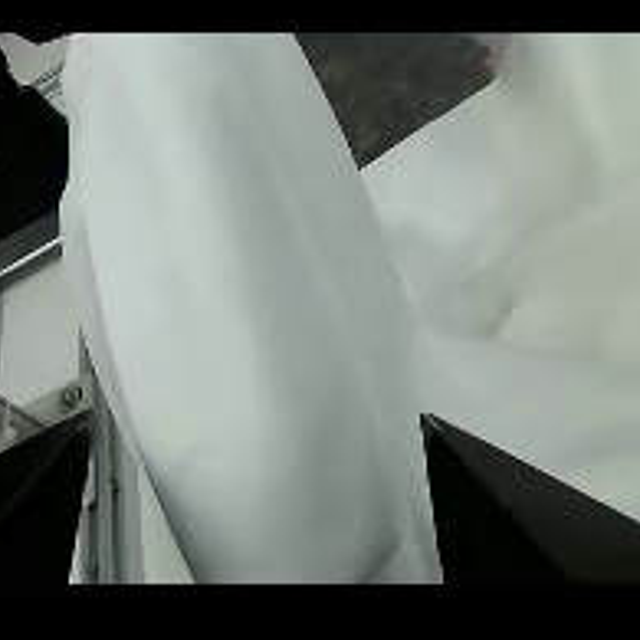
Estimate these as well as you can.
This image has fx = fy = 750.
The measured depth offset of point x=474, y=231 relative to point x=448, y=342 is 94 millimeters.
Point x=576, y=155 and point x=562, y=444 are 211 millimeters apart.
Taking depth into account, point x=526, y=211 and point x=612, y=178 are 60 millimeters apart.
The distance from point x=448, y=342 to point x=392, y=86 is 336 millimeters.
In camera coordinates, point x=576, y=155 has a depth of 487 millimeters.
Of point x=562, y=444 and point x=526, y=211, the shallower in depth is point x=562, y=444.
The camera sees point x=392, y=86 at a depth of 679 millimeters.
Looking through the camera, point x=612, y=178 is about 448 millimeters away.
